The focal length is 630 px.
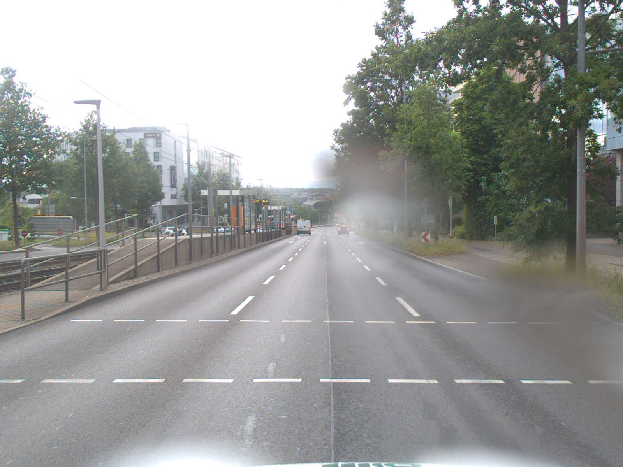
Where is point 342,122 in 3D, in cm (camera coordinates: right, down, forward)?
(218, -749, 4443)

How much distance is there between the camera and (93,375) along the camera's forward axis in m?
6.75

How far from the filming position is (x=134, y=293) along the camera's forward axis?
14.9 m

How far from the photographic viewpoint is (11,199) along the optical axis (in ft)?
184

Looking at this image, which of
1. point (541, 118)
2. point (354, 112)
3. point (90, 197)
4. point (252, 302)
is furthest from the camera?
point (90, 197)

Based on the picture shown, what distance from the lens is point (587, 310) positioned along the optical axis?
38.1 feet

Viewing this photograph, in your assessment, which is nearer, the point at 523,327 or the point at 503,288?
the point at 523,327

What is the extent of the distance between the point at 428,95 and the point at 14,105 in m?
35.9

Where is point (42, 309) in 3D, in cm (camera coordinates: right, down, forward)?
(-490, 133, 1168)

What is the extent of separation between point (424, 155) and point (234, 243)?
11945mm

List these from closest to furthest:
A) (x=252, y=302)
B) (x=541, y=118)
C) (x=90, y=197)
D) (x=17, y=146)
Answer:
(x=252, y=302)
(x=541, y=118)
(x=17, y=146)
(x=90, y=197)

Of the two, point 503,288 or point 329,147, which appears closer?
point 503,288

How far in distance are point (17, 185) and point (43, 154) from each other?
11.6 feet

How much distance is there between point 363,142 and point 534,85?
2654cm

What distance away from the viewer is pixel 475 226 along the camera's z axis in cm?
5123

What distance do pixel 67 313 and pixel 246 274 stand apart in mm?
9235

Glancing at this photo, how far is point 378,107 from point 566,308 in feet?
107

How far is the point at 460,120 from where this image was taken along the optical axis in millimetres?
51763

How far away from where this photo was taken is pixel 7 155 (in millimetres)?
50374

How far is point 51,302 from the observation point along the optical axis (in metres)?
12.4

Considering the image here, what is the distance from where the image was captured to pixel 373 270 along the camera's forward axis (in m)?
23.2

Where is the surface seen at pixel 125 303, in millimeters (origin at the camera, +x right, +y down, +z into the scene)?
(-3756, 1356, 12896)

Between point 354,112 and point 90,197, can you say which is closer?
point 354,112
